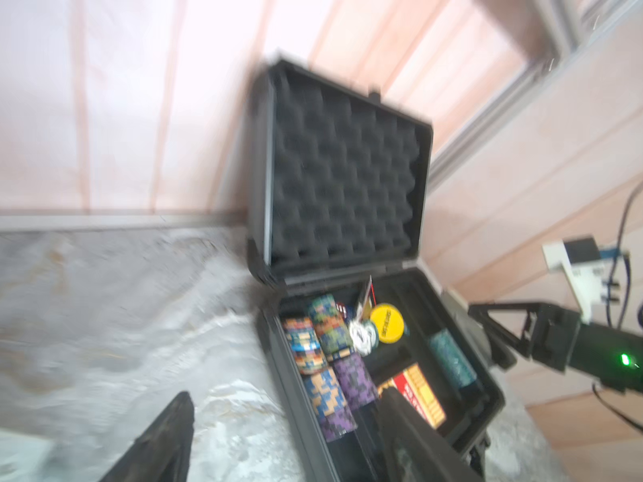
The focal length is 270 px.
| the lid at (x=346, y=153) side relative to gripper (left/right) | right |
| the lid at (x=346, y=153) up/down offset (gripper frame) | 32 mm up |
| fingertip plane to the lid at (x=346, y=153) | 291 mm |
